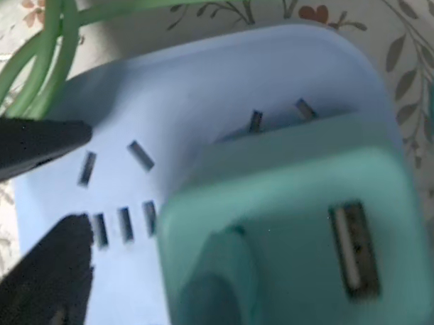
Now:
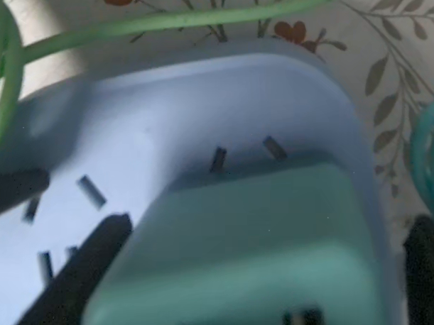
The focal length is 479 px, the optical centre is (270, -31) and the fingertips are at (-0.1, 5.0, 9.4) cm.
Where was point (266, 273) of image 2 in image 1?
[313, 174]
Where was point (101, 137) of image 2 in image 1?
[147, 105]
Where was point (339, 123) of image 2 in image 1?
[364, 85]
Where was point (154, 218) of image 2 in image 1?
[205, 158]
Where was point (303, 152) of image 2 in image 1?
[333, 110]
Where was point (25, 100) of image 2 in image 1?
[73, 79]
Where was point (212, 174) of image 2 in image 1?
[251, 132]
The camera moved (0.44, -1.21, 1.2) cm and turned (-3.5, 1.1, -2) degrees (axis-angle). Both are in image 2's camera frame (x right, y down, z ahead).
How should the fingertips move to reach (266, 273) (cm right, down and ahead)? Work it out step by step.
Same point in image 1: (313, 174)
Lens distortion: small
With the camera's turn undone = (313, 174) rotated by (3.5, -1.1, 2) degrees = (296, 141)
Disparity in y = 141 - 273 = -132 px
Pixels from centre = 141 - (-31) = 172 px
Depth = (focal length × move down - pixels from centre × move ahead) / disparity = (479 × (-1.21) - 172 × 1.2) / (-132) = (-579.59 - 206.4) / (-132) = -785.99 / (-132) = 6.0 cm
Right of the camera ≈ -0.1 cm
Down from the camera ≈ 3.6 cm
Offset = (right, down, depth) - fingertips = (-0.1, 3.6, 6.0) - (-0.1, 5.0, 9.4) = (0.0, -1.4, -3.4) cm
Would closing now pinch that exact spot? no
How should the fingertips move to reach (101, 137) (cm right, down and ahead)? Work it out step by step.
Same point in image 1: (147, 105)
Lens distortion: small
With the camera's turn undone = (147, 105) rotated by (3.5, -1.1, 2) degrees = (135, 70)
Disparity in y = 70 - 137 = -67 px
Pixels from centre = 70 - (-31) = 101 px
Depth = (focal length × move down - pixels from centre × move ahead) / disparity = (479 × (-1.21) - 101 × 1.2) / (-67) = (-579.59 - 121.2) / (-67) = -700.79 / (-67) = 10.5 cm
Right of the camera ≈ -3.7 cm
Down from the camera ≈ 3.5 cm
Offset = (right, down, depth) - fingertips = (-3.7, 3.5, 10.5) - (-0.1, 5.0, 9.4) = (-3.6, -1.5, 1.1) cm
Would closing now pinch that exact spot? no
